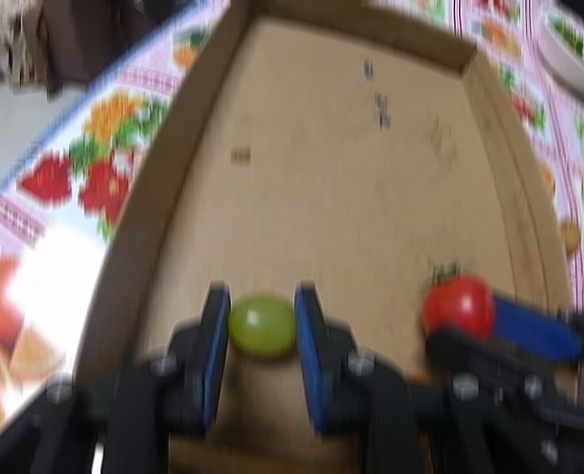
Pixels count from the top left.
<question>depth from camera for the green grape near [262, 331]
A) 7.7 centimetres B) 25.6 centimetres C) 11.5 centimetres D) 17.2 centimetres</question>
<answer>C</answer>
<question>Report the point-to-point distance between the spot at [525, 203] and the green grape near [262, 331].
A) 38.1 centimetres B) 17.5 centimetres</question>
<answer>B</answer>
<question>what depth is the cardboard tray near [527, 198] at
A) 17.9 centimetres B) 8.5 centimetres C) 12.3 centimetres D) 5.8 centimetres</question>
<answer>A</answer>
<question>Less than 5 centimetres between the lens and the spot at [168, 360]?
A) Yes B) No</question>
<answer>B</answer>
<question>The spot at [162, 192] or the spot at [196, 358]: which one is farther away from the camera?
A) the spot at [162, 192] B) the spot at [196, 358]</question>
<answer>A</answer>
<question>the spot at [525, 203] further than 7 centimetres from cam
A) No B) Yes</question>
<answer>B</answer>
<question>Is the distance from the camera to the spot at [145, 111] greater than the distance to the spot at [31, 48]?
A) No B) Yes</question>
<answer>A</answer>
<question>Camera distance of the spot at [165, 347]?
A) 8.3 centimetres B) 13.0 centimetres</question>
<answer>B</answer>
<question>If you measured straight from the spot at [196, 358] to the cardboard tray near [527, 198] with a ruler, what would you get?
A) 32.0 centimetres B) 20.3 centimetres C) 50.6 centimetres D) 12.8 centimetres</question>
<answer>B</answer>
